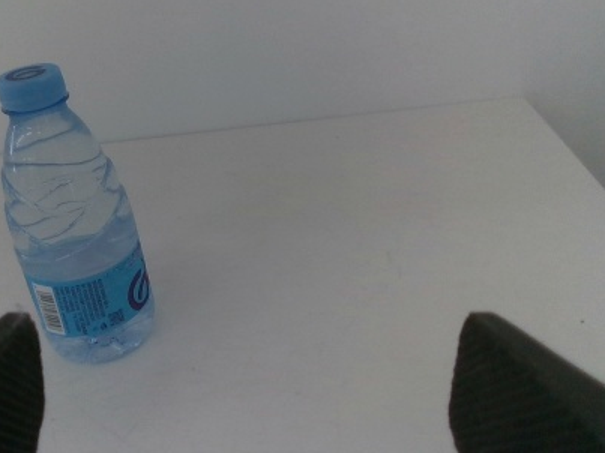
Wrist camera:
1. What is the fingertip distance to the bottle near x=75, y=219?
Measured from the fingertips, the bottle near x=75, y=219 is 23.6 centimetres away.
